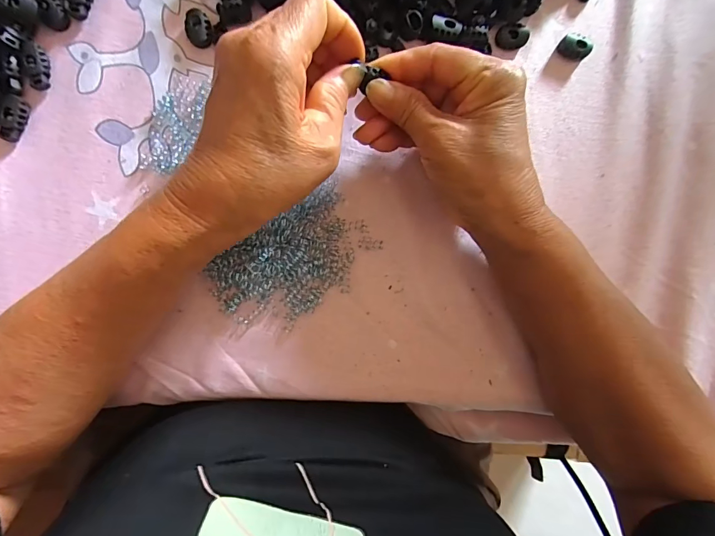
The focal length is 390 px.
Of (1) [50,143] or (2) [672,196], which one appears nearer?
(1) [50,143]

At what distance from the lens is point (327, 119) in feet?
0.68

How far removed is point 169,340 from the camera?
271mm

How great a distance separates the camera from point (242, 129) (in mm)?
179

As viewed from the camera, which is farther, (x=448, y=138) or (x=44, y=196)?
(x=44, y=196)

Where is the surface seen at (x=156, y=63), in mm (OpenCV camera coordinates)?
(-138, -141, 269)

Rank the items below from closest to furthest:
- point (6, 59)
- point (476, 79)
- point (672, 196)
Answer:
point (476, 79), point (6, 59), point (672, 196)

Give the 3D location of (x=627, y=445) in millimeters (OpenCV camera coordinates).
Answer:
(163, 107, 235)

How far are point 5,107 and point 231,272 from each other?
176 mm

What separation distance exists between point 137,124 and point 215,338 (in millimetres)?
157

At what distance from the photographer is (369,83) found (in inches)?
8.96

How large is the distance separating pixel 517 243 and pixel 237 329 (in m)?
0.19

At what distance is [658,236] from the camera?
29.3 cm

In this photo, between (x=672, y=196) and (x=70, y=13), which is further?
(x=672, y=196)

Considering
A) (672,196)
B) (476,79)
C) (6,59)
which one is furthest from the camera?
(672,196)

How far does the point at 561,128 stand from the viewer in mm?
293

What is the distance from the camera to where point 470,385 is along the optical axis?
287mm

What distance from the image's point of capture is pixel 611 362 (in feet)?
0.75

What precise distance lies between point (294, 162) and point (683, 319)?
30.3cm

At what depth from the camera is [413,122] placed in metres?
0.23

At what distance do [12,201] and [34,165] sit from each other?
0.089 ft

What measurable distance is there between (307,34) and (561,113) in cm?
20.8

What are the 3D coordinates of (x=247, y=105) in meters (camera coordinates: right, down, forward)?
(-0.049, -0.073, 0.176)
